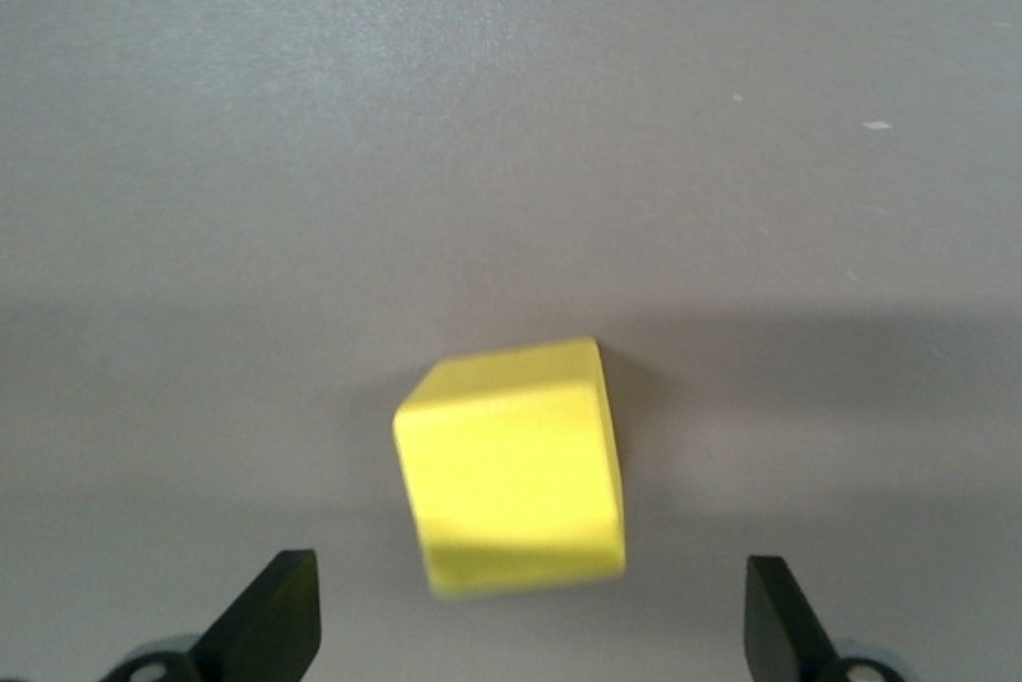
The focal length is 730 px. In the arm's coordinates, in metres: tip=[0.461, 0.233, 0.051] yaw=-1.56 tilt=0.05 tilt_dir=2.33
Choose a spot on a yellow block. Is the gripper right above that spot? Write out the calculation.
Yellow block: at (517, 468)
Going straight down, the gripper lands at: (541, 561)
Offset right in the picture ≈ -0.006 m
Offset up in the picture ≈ 0.023 m
Picture right, in the arm's axes = (cos(yaw), sin(yaw)) = (cos(-1.56), sin(-1.56)) = (0.011, -1.000)
Picture up, in the arm's axes = (-sin(yaw), cos(yaw)) = (1.000, 0.011)
Move = offset right × picture right + offset up × picture up = -0.006 × (0.011, -1.000) + 0.023 × (1.000, 0.011) = (0.023, 0.006) m
Goal = tip + move = (0.461, 0.233) + (0.023, 0.006) = (0.484, 0.239) m
Length of the move = √(0.023² + 0.006²) = 0.024 m
Lined up (within 0.02 m)? 0.024 ≥ 0.02, so no
